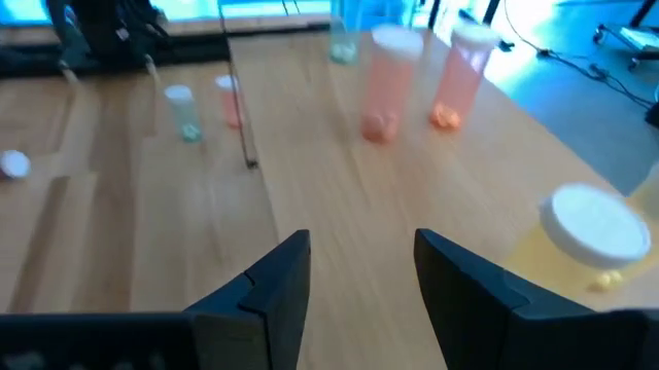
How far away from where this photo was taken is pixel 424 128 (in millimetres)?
224

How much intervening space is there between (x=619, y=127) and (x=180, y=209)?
2644 mm

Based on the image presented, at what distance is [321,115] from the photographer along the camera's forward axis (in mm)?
223

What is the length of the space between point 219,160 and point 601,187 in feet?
1.169

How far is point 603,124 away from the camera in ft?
6.861

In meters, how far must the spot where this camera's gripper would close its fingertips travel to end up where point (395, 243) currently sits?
0.054

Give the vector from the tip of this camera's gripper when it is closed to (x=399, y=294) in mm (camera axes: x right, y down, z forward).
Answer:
(16, 28, 32)

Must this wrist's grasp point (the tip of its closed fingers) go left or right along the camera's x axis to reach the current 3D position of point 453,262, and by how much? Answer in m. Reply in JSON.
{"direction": "right", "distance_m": 0.017}

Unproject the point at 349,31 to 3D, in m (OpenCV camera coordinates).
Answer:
(0.010, -0.123, 0.265)

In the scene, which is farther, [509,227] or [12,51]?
[12,51]

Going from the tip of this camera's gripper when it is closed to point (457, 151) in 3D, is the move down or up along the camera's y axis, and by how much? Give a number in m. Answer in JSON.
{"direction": "up", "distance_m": 0.040}

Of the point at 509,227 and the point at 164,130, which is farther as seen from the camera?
the point at 164,130

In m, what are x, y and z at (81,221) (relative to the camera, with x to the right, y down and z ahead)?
(-0.248, 0.035, 0.321)

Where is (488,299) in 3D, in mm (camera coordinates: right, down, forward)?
(29, 22, 64)

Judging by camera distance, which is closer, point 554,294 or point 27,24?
point 554,294

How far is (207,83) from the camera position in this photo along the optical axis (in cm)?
50.3

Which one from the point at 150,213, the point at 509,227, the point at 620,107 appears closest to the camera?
the point at 509,227

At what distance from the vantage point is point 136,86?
1.577ft

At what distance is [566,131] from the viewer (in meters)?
2.017

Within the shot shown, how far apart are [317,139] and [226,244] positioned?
0.169 meters

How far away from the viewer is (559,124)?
2.052 meters

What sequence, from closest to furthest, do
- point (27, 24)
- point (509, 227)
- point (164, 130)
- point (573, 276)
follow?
point (573, 276) < point (509, 227) < point (164, 130) < point (27, 24)

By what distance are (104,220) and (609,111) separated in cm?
283.5

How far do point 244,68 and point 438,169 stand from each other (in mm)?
166

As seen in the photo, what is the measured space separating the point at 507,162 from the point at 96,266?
34.0 centimetres

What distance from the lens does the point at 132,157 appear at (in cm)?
38.5

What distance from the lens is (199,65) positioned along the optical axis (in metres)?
0.538
